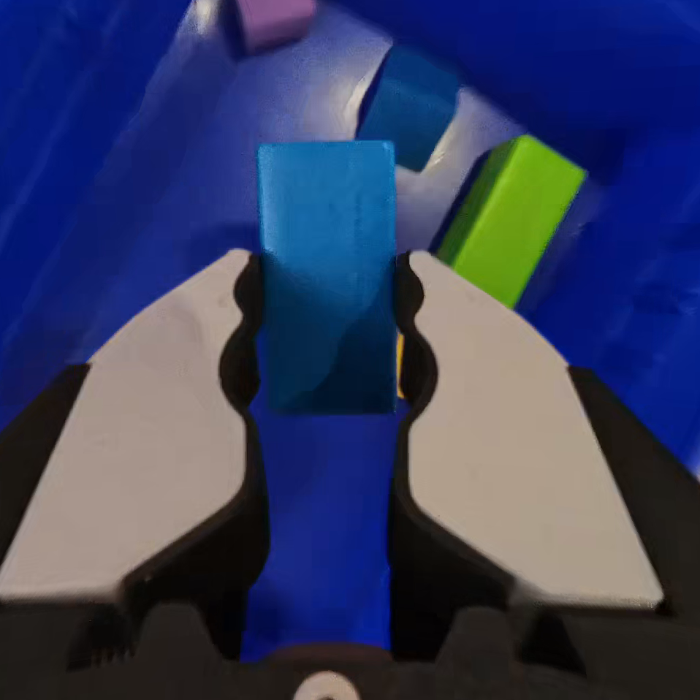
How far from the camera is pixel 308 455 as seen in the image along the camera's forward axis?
253 millimetres

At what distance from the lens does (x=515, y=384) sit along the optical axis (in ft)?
0.300

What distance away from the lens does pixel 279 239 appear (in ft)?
0.418

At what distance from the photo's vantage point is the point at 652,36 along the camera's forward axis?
0.179 meters

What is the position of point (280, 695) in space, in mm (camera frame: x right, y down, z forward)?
(-6, 29, 53)

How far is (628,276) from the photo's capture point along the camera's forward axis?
0.702 feet

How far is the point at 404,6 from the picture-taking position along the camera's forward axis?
0.719ft

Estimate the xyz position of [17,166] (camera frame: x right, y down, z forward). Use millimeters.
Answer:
(-94, -53, 160)

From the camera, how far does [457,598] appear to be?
72mm

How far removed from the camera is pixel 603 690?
0.180 feet

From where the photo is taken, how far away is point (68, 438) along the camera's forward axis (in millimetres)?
80
